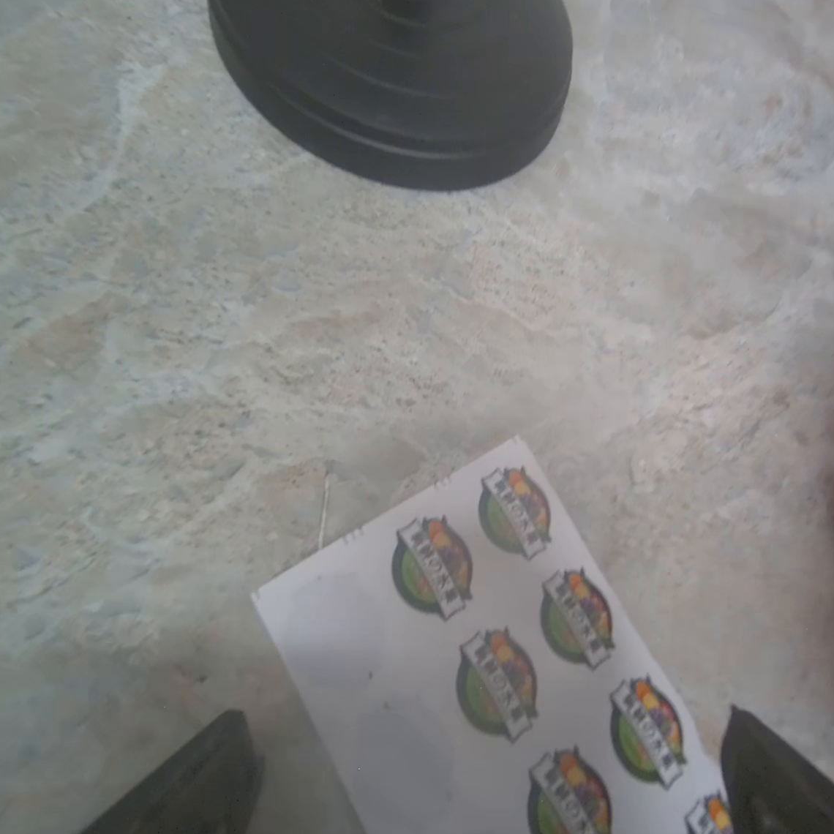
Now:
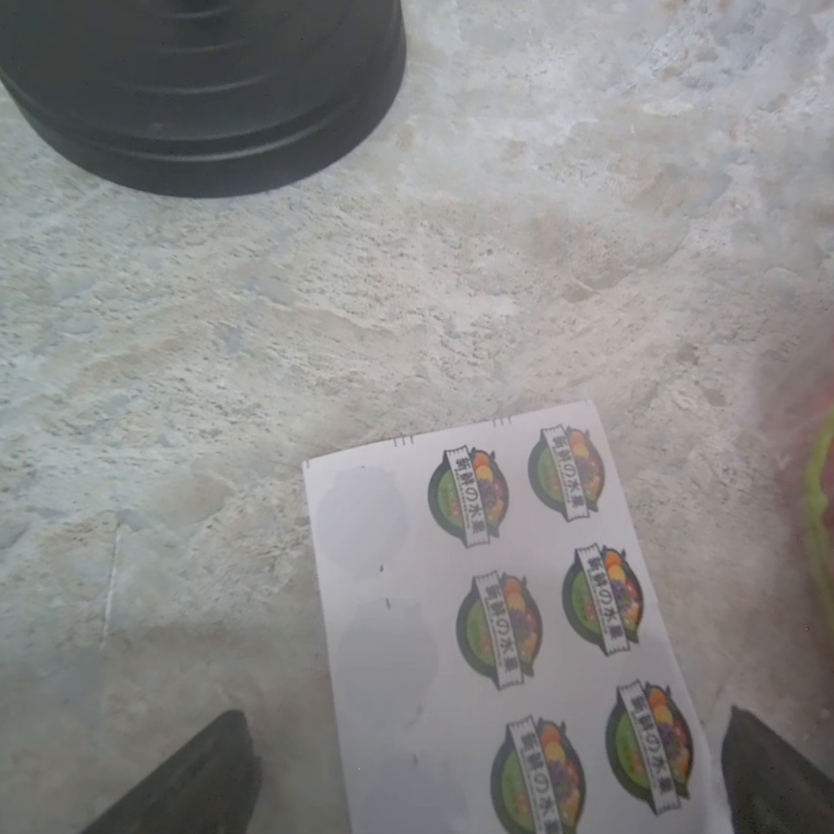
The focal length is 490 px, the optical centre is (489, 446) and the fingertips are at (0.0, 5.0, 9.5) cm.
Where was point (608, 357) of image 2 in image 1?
[723, 391]
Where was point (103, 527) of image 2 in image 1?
[313, 473]
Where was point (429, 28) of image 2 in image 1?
[581, 76]
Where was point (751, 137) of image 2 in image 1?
[827, 229]
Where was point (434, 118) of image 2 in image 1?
[587, 157]
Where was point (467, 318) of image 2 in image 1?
[614, 338]
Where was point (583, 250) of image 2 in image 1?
[704, 297]
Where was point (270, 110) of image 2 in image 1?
[466, 122]
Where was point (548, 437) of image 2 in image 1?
[680, 450]
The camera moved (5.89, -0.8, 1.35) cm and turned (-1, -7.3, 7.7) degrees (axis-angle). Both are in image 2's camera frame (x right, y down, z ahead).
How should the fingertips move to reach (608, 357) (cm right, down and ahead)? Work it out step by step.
Same point in image 1: (723, 391)
Lens distortion: small
With the camera's turn undone = (723, 391) rotated by (1, 7.3, -7.7) degrees = (795, 340)
Disparity in x = 795 - 608 = 187 px
Pixels from centre = 795 - 489 = 306 px
Depth = (focal length * move right - pixels from centre * move ahead) / disparity = (490 * 5.89 - 306 * 1.35) / 187 = (2886.1 - 413.1) / 187 = 2473 / 187 = 13.2 cm
Right of the camera = (x - centre x) * depth / focal length = (608 - 489) * 13.2 / 490 = 3.2 cm
Down from the camera = (y - centre y) * depth / focal length = (357 - 446) * 13.2 / 490 = -2.4 cm
Offset = (right, down, depth) - fingertips = (3.2, -2.4, 13.2) - (0.0, 5.0, 9.5) = (3.2, -7.4, 3.7) cm
Between the fingers? no
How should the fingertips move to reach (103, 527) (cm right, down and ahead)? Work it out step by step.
Same point in image 1: (313, 473)
Lens distortion: small
With the camera's turn undone = (313, 473) rotated by (1, 7.3, -7.7) degrees = (385, 482)
Disparity in x = 385 - 103 = 282 px
Pixels from centre = 385 - 489 = -104 px
Depth = (focal length * move right - pixels from centre * move ahead) / disparity = (490 * 5.89 - (-104) * 1.35) / 282 = (2886.1 - (-140.4)) / 282 = 3026.5 / 282 = 10.7 cm
Right of the camera ≈ -8.4 cm
Down from the camera ≈ 1.6 cm
Offset = (right, down, depth) - fingertips = (-8.4, 1.6, 10.7) - (0.0, 5.0, 9.5) = (-8.4, -3.4, 1.2) cm
Between the fingers? no
